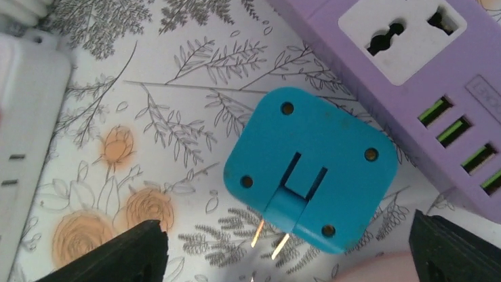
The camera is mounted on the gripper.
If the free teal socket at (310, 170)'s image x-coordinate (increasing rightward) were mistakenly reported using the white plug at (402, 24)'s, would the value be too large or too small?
Too large
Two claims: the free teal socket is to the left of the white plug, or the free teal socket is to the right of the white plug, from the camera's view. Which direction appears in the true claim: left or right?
Left
